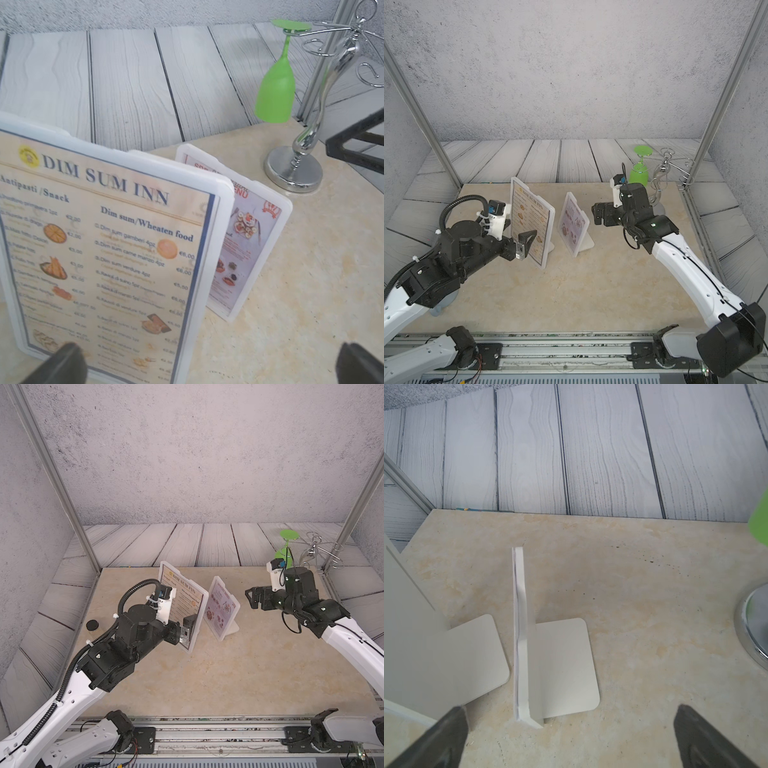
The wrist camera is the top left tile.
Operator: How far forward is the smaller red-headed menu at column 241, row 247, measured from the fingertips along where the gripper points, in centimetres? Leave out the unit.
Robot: 22.2
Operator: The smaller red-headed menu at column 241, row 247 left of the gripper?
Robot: no
